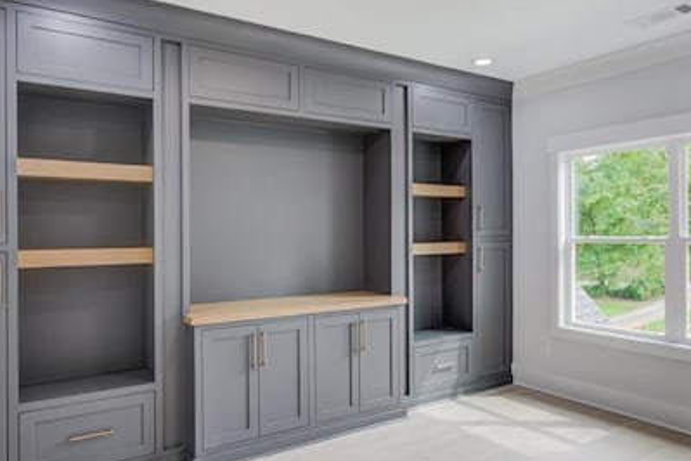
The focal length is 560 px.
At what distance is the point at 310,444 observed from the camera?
3604 mm

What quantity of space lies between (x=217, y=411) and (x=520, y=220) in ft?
9.55

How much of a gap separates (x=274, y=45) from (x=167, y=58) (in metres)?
0.66

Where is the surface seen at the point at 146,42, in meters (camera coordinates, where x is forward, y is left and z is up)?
(3.21, 1.10, 1.05)

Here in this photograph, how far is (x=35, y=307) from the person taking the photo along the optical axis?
3322 mm

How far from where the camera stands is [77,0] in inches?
117

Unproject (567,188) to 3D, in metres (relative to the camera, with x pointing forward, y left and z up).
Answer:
(4.46, -1.82, 0.35)

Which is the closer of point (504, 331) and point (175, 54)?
point (175, 54)

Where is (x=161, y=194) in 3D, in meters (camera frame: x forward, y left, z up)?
(3.28, 1.03, 0.20)

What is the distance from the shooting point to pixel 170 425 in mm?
3289

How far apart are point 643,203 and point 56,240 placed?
152 inches

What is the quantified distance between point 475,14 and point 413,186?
1466mm

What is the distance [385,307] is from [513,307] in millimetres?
1470

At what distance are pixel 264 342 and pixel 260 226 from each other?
3.12ft

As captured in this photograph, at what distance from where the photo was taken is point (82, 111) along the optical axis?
11.2 feet

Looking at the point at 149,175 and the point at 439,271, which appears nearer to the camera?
the point at 149,175

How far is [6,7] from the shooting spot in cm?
285

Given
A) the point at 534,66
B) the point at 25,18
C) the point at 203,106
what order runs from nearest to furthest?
the point at 25,18 → the point at 203,106 → the point at 534,66

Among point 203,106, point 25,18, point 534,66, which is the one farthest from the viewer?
point 534,66

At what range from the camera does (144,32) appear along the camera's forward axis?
320 centimetres

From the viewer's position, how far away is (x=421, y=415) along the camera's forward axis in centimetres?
410

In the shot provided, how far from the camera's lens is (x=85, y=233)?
345cm

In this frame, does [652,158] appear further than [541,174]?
No
